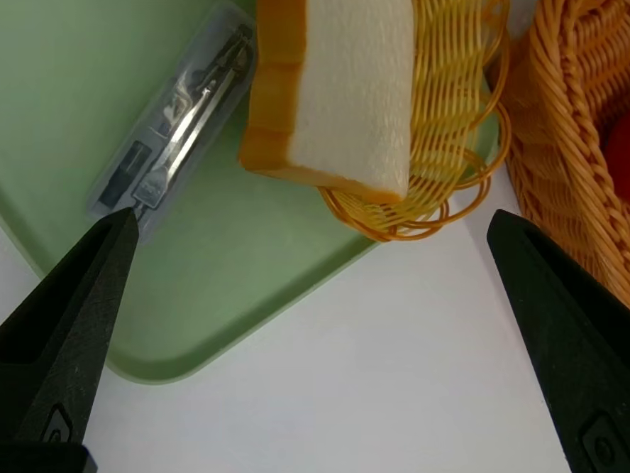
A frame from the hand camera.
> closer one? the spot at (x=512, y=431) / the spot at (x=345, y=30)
spot at (x=345, y=30)
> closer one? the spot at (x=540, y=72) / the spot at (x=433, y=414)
spot at (x=540, y=72)
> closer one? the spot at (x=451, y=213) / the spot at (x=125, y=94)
spot at (x=125, y=94)
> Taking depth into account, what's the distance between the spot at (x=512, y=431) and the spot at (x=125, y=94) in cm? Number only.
34.9
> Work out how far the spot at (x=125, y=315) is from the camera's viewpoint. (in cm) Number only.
22.9
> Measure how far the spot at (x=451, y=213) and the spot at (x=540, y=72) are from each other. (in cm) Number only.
11.0
